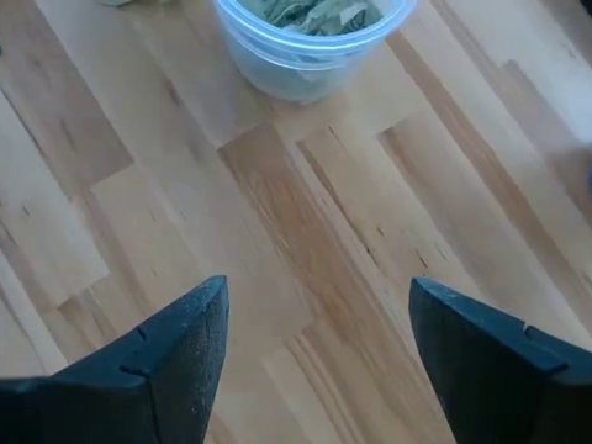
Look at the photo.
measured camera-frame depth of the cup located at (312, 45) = 0.17 m
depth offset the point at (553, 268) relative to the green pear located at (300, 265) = not found
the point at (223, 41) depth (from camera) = 0.25 m
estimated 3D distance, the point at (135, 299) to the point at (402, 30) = 0.24 m
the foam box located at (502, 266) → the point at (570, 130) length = no foam box visible
